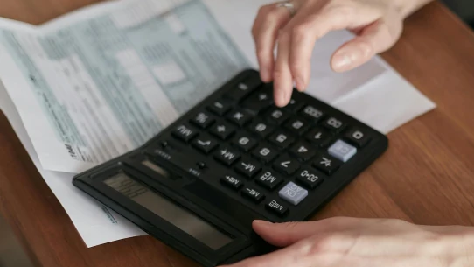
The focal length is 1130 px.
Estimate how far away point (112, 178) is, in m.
0.846
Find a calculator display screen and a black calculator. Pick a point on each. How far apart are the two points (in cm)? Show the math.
Calculator display screen: at (169, 211), depth ≈ 82.4 cm
Black calculator: at (235, 169), depth ≈ 84.9 cm
Offset in the image plane ≈ 5.7 cm
Depth offset = 84.9 - 82.4 = 2.5 cm
Distance = √(offset in the image plane² + depth offset²) = √(5.7² + 2.5²) = 6.2 cm
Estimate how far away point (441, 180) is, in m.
0.870
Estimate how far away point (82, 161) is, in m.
0.873
